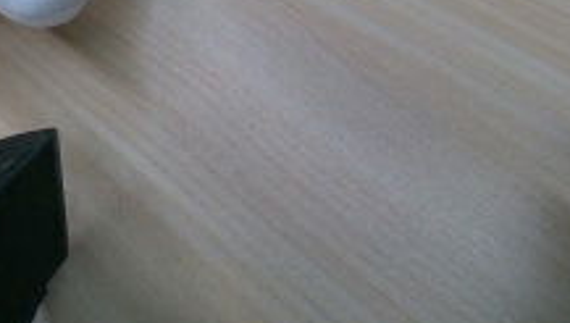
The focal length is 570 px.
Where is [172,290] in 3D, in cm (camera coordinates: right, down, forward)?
(-1.9, 2.1, 9.8)

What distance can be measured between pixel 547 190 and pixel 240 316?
5.9 centimetres

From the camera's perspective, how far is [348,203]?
0.104m

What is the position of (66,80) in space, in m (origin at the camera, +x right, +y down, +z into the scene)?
(-0.044, -0.016, 0.112)

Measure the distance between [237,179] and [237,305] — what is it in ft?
0.072

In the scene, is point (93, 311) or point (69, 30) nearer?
point (93, 311)

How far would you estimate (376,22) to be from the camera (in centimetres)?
11.8

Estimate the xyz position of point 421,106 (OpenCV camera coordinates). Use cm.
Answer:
(2.6, -1.1, 11.1)

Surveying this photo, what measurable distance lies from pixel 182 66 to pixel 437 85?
0.167 ft

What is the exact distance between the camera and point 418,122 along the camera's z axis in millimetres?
110

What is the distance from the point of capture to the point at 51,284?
97 millimetres

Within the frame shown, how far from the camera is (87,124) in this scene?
0.358 feet

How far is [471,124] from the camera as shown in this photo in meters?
0.110

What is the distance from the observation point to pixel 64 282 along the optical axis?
0.098 metres

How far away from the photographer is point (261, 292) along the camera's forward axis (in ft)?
0.322

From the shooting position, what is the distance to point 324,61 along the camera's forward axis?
114mm

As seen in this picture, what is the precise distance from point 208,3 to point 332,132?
0.039 meters

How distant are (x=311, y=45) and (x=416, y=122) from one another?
0.086ft
